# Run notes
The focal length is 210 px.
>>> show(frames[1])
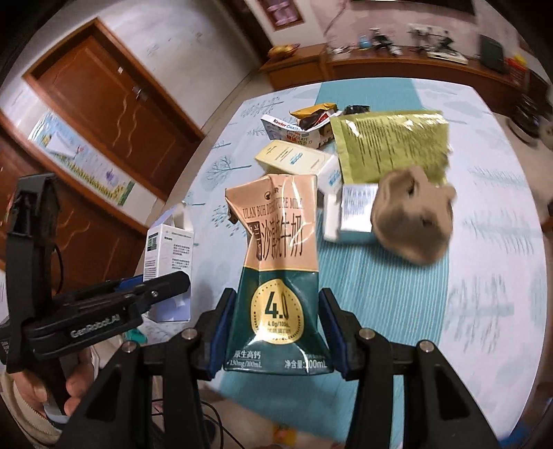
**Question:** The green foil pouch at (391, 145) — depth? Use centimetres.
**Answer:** 19.4

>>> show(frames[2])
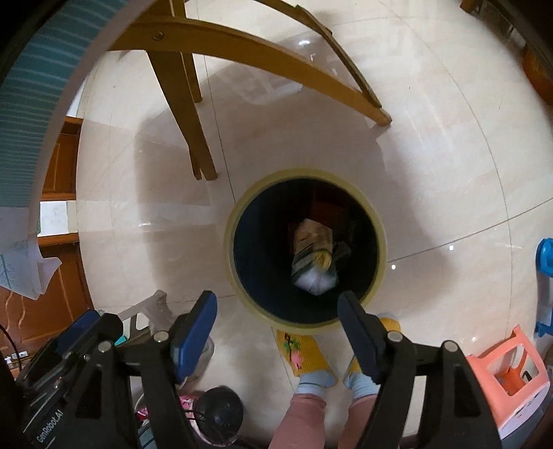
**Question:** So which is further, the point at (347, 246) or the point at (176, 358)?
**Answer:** point at (347, 246)

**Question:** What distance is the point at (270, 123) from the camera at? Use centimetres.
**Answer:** 51.6

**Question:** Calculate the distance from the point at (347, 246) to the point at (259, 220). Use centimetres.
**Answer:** 20.8

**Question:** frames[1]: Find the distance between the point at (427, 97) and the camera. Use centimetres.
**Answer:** 25.6

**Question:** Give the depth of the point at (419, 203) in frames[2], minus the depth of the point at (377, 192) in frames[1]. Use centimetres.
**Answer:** 21.3

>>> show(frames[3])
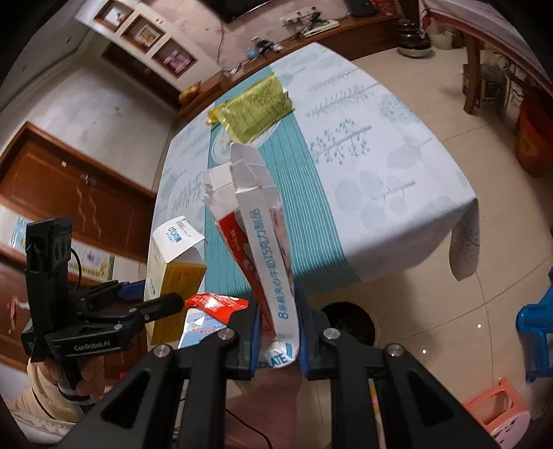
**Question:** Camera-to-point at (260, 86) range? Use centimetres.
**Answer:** 32.4

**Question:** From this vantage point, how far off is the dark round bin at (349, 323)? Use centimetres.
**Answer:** 68.8

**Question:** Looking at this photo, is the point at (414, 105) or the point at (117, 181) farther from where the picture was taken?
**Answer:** point at (117, 181)

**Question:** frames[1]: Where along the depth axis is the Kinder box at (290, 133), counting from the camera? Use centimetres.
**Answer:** 27.3

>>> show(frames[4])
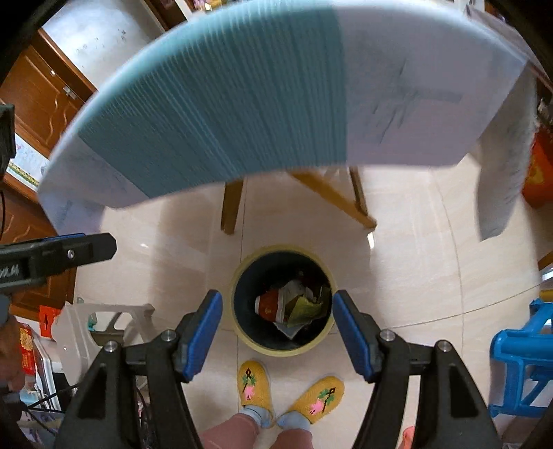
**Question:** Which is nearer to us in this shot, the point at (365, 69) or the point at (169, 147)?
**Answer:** point at (365, 69)

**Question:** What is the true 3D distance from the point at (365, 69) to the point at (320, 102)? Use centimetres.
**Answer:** 3.5

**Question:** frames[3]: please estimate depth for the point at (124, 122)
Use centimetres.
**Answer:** 184.3

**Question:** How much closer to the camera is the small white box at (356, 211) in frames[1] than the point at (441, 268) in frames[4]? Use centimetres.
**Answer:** 31.1

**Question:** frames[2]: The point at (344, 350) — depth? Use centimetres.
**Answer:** 50.6

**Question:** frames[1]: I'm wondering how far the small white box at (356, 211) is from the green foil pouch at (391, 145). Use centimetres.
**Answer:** 8.8

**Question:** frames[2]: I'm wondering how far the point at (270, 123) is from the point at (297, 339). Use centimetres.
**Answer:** 57.8

